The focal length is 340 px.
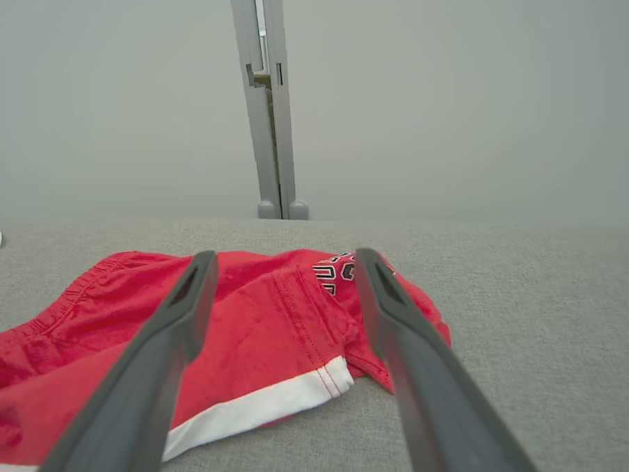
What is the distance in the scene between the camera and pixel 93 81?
2.042 ft

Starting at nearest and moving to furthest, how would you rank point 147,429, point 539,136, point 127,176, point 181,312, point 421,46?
1. point 147,429
2. point 181,312
3. point 421,46
4. point 539,136
5. point 127,176

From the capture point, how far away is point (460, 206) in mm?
678

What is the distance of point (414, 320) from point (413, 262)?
263mm

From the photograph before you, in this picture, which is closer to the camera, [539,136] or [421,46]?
[421,46]

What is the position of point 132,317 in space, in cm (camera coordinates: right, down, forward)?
(-13.8, 6.3, 24.9)

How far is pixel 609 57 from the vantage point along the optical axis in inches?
20.46

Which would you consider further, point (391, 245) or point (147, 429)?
point (391, 245)

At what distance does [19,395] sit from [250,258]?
17.2 cm

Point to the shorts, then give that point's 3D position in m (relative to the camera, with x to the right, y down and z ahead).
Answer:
(266, 311), at (-0.031, 0.049, 0.221)

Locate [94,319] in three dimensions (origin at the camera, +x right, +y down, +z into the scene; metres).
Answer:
(-0.165, 0.064, 0.241)

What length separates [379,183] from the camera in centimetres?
67.3

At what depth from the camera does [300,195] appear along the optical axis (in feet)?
2.331

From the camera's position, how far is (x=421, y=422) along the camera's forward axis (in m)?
0.068

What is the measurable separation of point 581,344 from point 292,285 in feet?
0.678

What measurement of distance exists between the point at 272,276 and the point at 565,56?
0.569 meters

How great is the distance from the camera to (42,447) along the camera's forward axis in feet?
0.545

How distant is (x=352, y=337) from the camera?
0.735 ft
